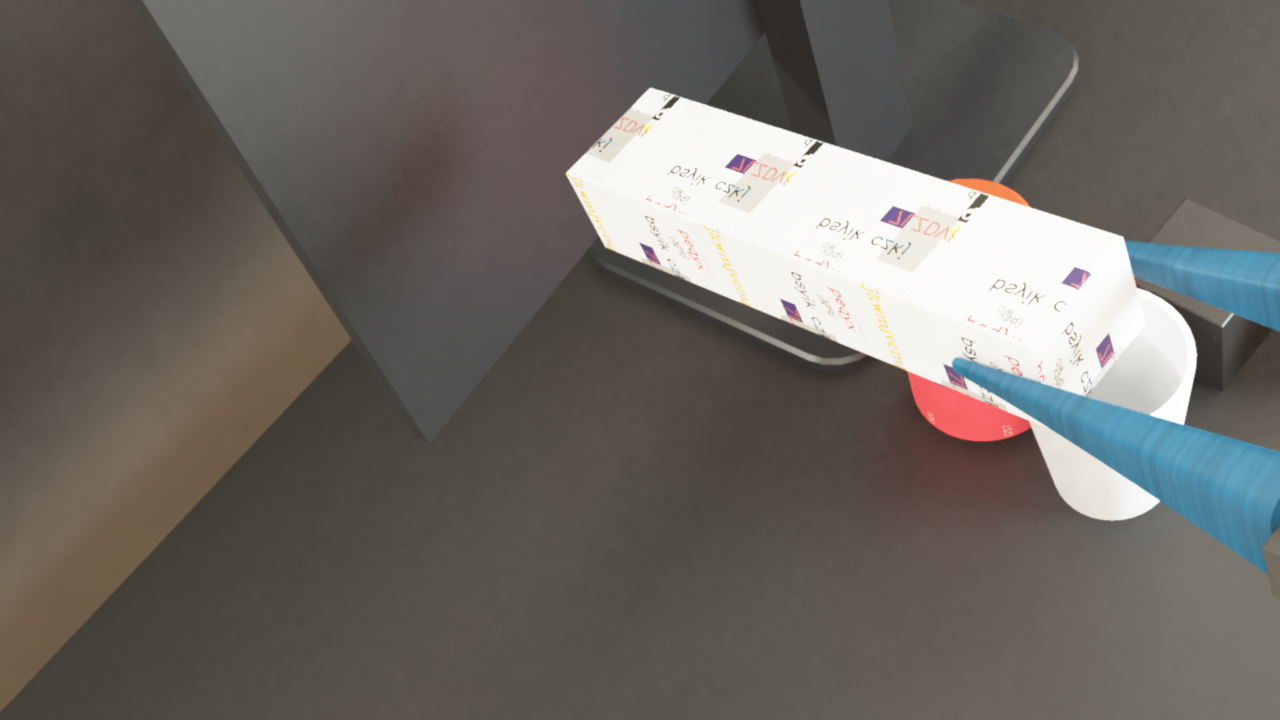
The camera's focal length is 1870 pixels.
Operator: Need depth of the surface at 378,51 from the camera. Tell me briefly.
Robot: It's about 631 millimeters away.
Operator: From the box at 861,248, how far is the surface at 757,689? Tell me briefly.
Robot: Somewhere around 289 millimeters.
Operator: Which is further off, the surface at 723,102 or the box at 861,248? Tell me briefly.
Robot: That would be the surface at 723,102.
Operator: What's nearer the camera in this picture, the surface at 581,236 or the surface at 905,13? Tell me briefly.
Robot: I'd say the surface at 581,236.
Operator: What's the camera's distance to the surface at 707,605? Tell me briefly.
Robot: 802 millimeters or so.
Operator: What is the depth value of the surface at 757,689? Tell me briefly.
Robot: It's about 774 millimeters away.
